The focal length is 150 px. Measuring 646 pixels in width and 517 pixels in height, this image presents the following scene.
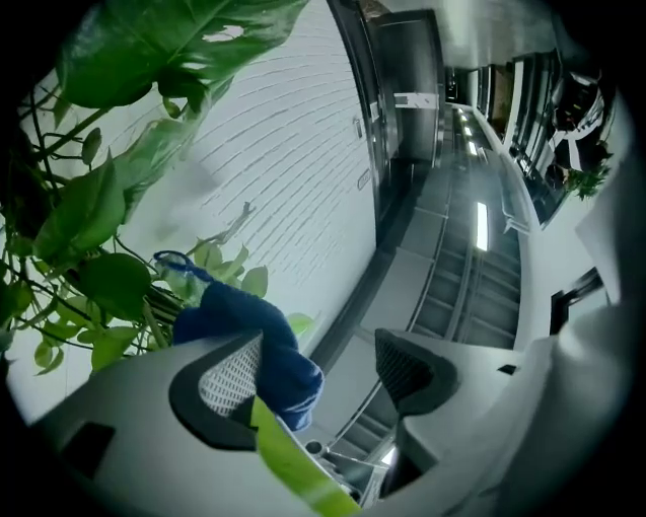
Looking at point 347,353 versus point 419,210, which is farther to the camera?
point 419,210

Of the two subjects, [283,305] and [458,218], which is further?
[458,218]

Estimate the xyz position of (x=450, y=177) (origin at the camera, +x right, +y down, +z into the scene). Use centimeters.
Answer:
(316.4, -199.3, 287.3)

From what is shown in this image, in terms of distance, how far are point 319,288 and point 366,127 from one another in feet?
5.32

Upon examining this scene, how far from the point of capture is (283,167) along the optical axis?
712 mm

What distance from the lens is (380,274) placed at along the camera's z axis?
2540 millimetres

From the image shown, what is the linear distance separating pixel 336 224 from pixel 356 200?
39.1 centimetres

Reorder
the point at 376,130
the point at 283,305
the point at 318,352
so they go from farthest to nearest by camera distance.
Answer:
the point at 318,352
the point at 376,130
the point at 283,305

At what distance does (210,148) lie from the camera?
42.4cm

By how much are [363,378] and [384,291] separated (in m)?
1.17

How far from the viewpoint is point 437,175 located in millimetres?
2952

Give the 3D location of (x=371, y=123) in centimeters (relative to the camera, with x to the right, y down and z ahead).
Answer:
(47.0, -130.3, 114.7)

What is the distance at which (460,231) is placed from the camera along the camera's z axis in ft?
8.05

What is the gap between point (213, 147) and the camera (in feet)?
1.41

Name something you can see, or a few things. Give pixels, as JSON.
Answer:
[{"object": "cloth", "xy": [253, 329]}]

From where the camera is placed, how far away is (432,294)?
6.979ft

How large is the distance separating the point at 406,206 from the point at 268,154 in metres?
3.29

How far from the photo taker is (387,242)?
9.109 ft
